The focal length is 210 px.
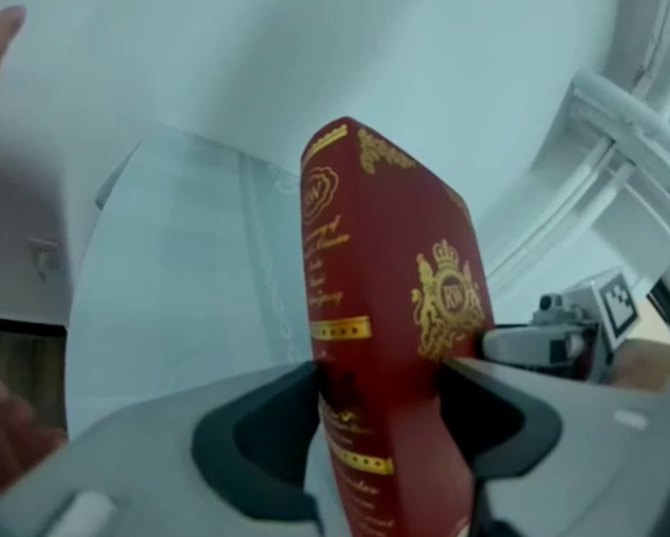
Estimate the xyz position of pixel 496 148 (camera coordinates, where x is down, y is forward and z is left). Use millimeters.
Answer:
(-559, 721, -718)

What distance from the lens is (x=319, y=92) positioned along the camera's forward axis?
1.198 ft

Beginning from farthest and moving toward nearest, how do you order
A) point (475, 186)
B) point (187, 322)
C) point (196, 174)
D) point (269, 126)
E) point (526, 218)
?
1. point (526, 218)
2. point (475, 186)
3. point (269, 126)
4. point (196, 174)
5. point (187, 322)

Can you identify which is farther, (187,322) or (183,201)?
(183,201)

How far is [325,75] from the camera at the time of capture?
340 mm

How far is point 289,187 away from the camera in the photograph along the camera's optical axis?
1.433 ft

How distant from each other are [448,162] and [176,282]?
865mm

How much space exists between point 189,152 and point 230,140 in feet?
0.317

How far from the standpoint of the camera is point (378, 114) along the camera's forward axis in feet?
1.468

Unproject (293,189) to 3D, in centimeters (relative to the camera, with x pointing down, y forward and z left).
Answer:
(-16.8, 44.3, 9.0)

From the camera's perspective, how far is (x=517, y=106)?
0.551 metres

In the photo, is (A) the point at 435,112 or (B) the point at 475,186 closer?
(A) the point at 435,112

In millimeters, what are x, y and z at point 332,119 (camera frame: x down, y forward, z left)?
(-331, 421, 16)

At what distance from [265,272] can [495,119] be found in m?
0.957

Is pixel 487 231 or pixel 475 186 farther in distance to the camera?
pixel 487 231

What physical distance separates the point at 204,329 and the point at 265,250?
13.5 centimetres

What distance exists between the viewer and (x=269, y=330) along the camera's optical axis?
8.29 inches

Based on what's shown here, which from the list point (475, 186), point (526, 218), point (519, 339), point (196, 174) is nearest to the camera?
point (519, 339)

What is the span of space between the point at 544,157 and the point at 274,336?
188.0cm

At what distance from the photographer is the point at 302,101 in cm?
36.8

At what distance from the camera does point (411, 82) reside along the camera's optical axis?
0.401 metres

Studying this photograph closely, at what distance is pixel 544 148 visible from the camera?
0.889 metres

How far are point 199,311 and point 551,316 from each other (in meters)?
0.331
